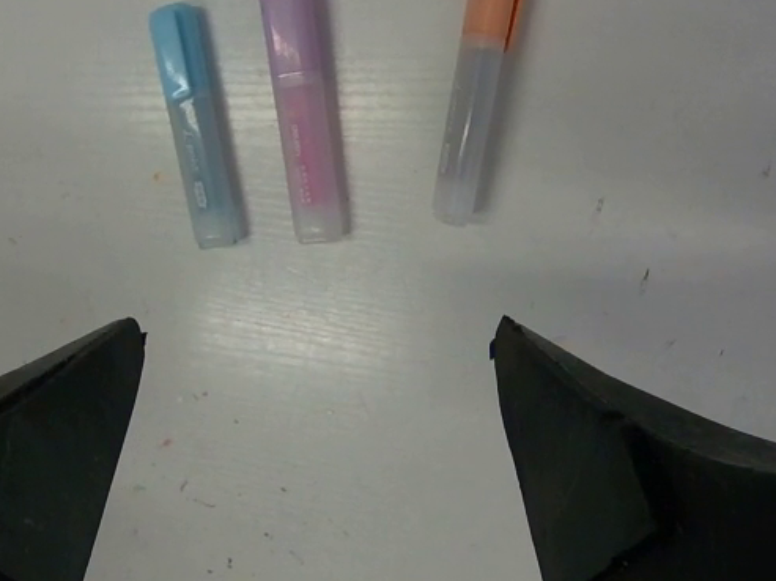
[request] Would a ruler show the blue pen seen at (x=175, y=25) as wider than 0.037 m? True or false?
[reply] False
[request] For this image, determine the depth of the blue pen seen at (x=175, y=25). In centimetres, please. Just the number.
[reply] 28.7
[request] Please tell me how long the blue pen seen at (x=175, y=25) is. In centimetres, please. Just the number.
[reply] 11.5
